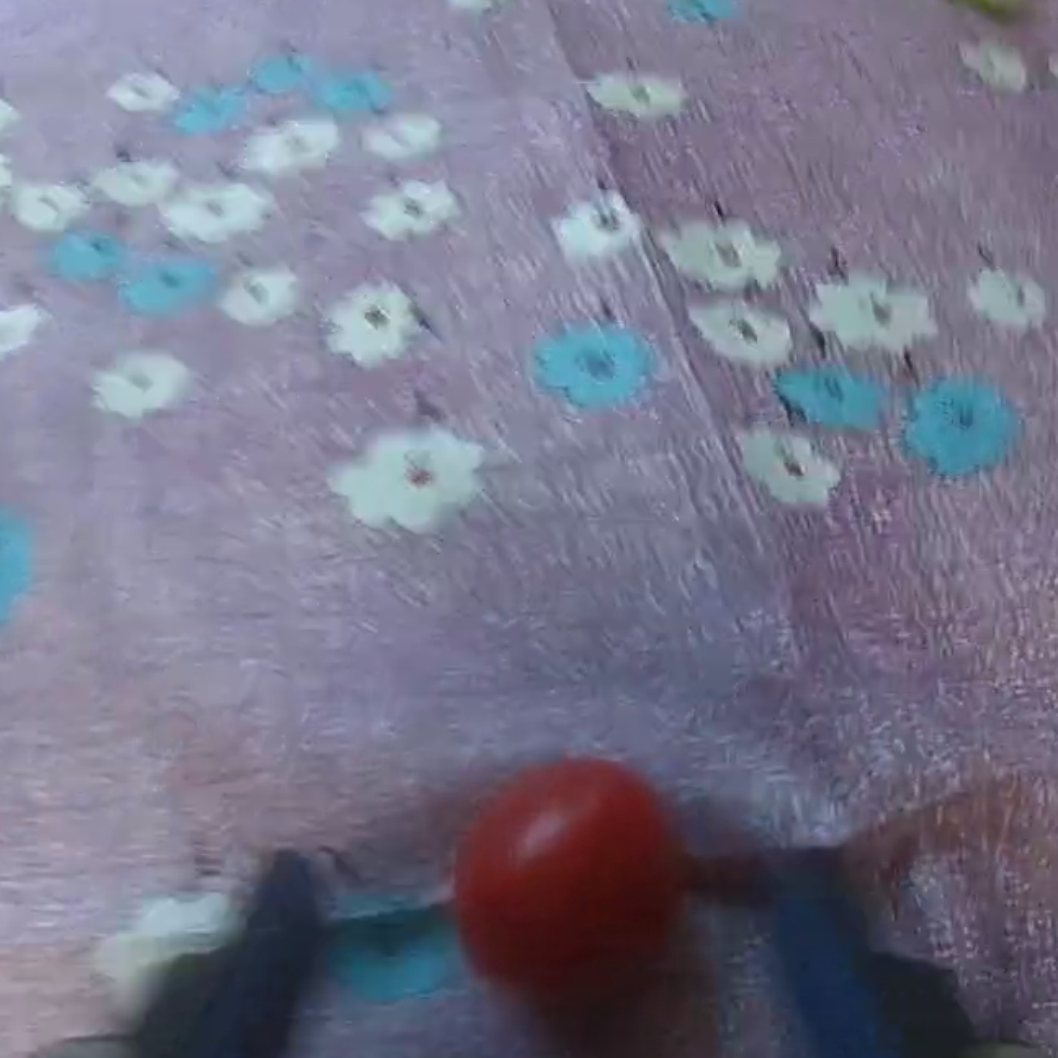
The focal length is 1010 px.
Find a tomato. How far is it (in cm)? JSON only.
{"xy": [564, 880], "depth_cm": 11.8}
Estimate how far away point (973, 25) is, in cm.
25.9
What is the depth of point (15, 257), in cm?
21.2
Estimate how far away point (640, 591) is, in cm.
16.5
